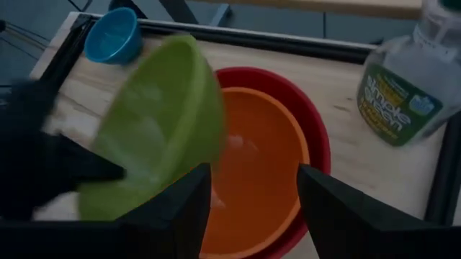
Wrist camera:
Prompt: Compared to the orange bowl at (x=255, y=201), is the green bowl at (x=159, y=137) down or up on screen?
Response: Up.

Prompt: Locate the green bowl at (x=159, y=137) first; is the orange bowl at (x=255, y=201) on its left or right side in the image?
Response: Right.

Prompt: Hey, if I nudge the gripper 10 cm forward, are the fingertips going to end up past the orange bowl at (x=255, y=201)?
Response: No.

